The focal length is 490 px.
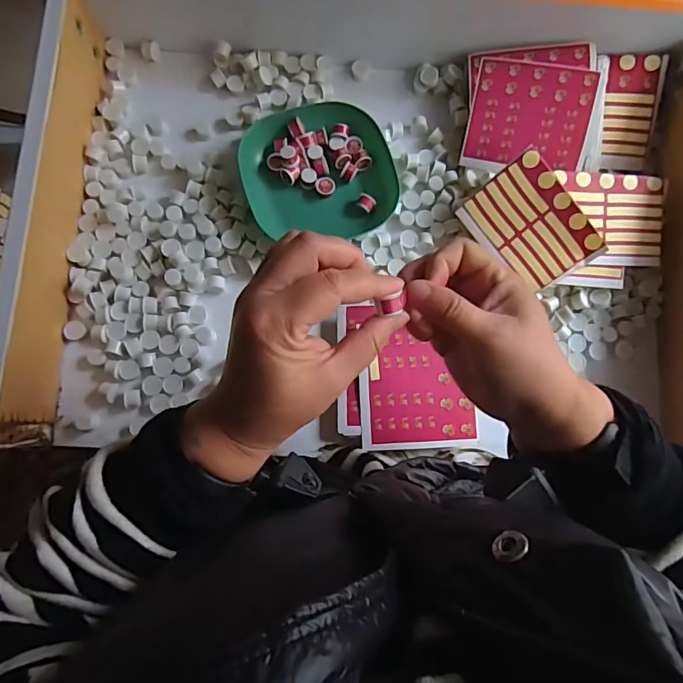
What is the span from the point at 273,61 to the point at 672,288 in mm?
444

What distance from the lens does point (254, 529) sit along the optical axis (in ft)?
0.86

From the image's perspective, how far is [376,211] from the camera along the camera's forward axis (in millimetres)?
459

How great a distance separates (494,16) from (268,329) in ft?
1.42

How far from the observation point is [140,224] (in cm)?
45.6

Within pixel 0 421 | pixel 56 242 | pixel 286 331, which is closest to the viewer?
pixel 286 331

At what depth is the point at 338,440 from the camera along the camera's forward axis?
43.2cm

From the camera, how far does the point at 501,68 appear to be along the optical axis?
455mm

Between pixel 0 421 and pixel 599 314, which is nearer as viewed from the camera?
pixel 0 421

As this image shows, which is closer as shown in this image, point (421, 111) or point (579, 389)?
point (579, 389)

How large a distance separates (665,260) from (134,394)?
50.9 cm

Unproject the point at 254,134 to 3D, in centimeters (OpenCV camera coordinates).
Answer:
(-8.1, -19.3, 45.3)

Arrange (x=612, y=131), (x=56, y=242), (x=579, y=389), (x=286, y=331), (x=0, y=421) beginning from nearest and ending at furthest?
(x=286, y=331), (x=579, y=389), (x=0, y=421), (x=56, y=242), (x=612, y=131)

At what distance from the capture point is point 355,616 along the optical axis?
0.17 meters

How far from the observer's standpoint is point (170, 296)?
17.63 inches

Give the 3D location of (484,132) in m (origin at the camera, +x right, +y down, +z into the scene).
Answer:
(0.136, -0.199, 0.458)

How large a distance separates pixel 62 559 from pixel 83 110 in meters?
0.40

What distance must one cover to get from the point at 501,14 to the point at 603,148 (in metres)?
0.16

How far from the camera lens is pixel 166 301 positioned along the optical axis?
0.45 metres

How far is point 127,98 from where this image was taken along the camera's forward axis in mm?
476

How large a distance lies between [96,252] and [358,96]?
298mm

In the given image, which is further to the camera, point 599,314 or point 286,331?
point 599,314

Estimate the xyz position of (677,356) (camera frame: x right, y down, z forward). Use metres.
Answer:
(0.305, 0.013, 0.435)
